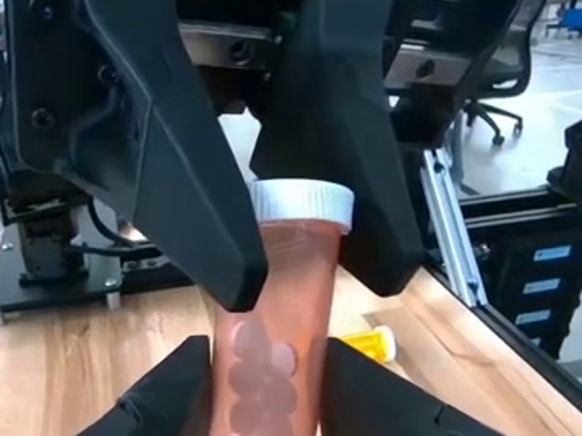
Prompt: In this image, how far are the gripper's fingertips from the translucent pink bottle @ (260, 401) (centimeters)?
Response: From the end effector fingertips to the translucent pink bottle @ (260, 401) it is 1.5 cm.

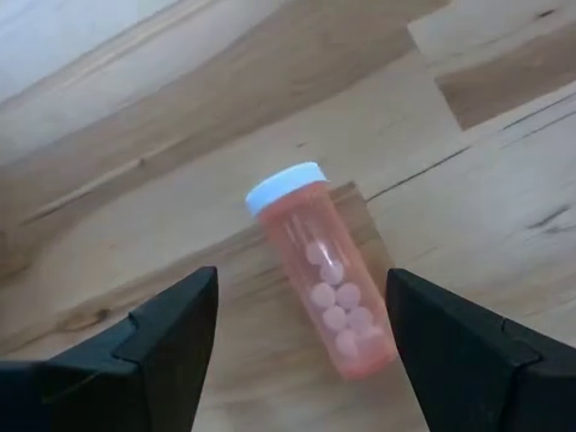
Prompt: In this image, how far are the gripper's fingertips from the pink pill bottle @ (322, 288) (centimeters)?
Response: From the end effector fingertips to the pink pill bottle @ (322, 288) it is 1.3 cm.

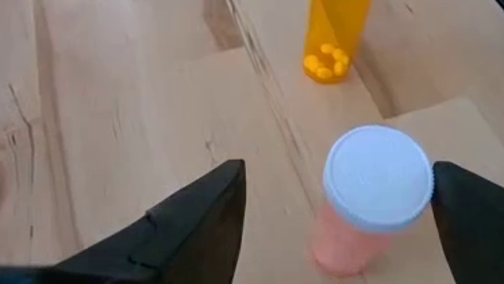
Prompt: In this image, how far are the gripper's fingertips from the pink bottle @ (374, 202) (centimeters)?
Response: From the end effector fingertips to the pink bottle @ (374, 202) it is 0.9 cm.

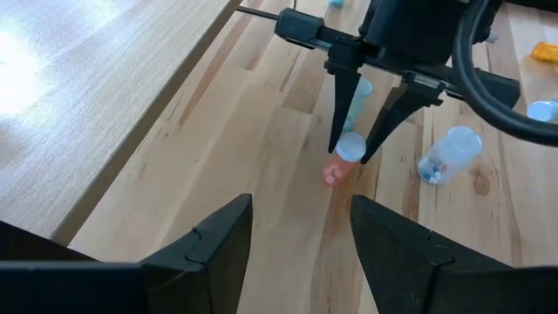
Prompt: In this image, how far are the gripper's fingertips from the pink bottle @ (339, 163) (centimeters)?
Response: From the end effector fingertips to the pink bottle @ (339, 163) it is 16.2 cm.

